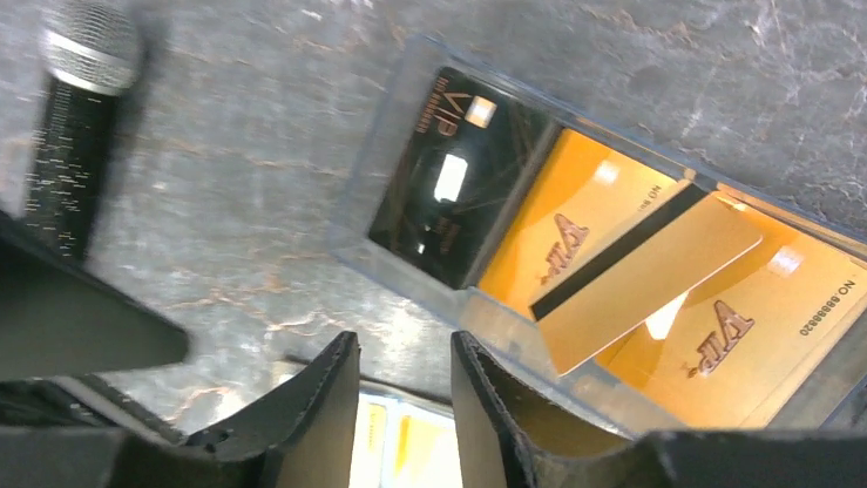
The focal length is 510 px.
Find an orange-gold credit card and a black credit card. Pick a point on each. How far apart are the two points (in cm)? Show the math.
Orange-gold credit card: pixel (720, 357), depth ≈ 20.3 cm
Black credit card: pixel (482, 137), depth ≈ 21.7 cm
Offset in the image plane ≈ 13.2 cm
Depth offset = 21.7 - 20.3 = 1.4 cm
Total distance = √(offset in the image plane² + depth offset²) = √(13.2² + 1.4²) = 13.3 cm
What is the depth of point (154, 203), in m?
0.335
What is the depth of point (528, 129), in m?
0.210
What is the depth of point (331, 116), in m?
0.276
